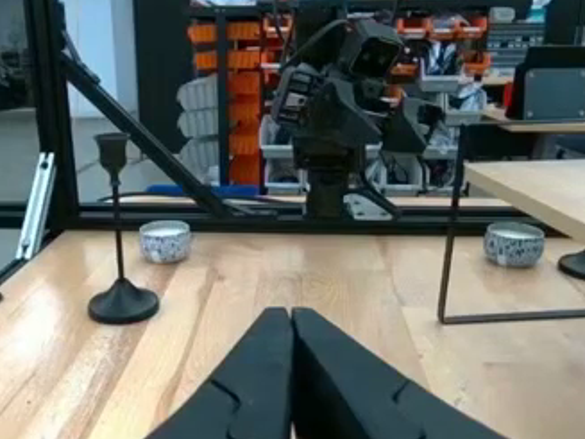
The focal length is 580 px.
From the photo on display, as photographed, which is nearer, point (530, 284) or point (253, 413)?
point (253, 413)

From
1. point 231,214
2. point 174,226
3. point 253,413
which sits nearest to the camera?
point 253,413

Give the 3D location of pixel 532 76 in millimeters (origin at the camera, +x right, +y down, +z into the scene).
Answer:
(873, -527, 2246)

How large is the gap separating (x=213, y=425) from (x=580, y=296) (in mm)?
616

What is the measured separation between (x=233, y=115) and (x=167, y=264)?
7.602 ft

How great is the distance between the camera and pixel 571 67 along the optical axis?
223.9cm

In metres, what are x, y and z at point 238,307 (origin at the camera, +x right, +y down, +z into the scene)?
(-0.054, 0.086, 0.563)

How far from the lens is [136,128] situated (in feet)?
2.411

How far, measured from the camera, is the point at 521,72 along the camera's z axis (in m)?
2.268

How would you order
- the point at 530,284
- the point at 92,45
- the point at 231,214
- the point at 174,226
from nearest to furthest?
the point at 530,284 < the point at 174,226 < the point at 231,214 < the point at 92,45

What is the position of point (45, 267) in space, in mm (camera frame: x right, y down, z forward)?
(-290, 57, 648)

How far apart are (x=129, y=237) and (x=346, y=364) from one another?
703mm

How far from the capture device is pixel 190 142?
299.8cm

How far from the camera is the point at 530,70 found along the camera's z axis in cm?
223.5

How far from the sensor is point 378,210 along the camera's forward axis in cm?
80.4

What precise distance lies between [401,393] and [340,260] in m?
0.615

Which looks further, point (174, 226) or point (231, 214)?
point (231, 214)

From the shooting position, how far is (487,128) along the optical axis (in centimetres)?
233.2

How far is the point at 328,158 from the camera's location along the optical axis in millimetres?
749

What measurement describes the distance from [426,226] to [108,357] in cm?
46.4

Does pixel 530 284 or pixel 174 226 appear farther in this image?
pixel 174 226

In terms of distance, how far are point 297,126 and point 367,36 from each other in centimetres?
11.9

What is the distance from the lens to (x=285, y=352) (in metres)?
0.084
